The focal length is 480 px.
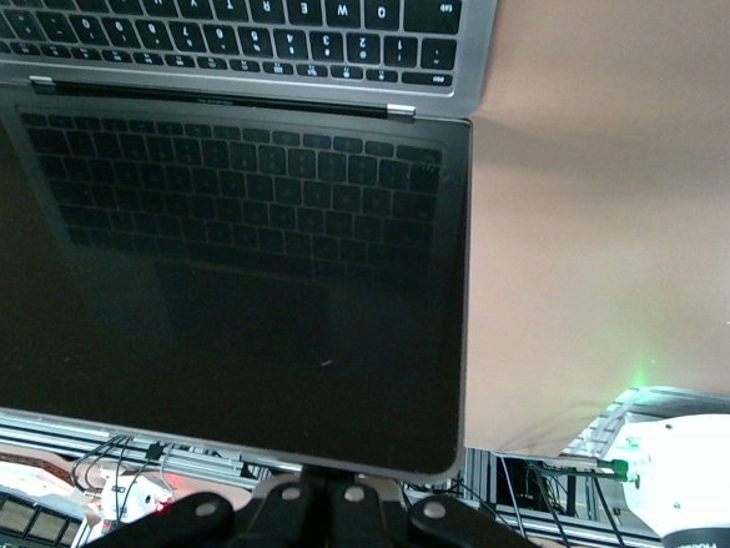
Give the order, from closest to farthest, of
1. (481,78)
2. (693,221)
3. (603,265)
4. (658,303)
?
(481,78) → (693,221) → (603,265) → (658,303)

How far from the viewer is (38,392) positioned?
0.154 meters

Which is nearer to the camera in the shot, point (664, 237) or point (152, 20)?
point (152, 20)

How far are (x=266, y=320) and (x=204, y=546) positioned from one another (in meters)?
0.085

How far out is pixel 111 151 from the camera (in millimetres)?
250

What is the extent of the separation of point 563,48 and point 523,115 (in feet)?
0.133

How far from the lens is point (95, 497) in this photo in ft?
4.620

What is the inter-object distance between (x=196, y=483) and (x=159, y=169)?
128.5cm

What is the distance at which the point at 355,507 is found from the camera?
110 mm

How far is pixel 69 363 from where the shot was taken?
16.1 centimetres

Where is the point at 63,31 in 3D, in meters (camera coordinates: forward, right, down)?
(0.266, -0.165, -0.132)

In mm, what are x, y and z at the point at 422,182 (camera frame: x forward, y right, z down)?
(233, 28, -44)

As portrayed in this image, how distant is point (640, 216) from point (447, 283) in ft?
0.636

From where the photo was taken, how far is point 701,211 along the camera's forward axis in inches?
11.74

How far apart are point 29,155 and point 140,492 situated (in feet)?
4.397

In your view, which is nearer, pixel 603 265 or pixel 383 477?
pixel 383 477

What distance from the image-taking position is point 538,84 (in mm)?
251

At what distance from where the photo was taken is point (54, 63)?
284mm

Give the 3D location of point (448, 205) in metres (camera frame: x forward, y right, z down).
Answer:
(0.222, 0.039, -0.032)

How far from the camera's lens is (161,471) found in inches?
50.48

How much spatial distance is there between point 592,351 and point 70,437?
4.604 feet

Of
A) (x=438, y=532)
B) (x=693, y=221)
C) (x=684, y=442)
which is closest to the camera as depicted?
(x=438, y=532)
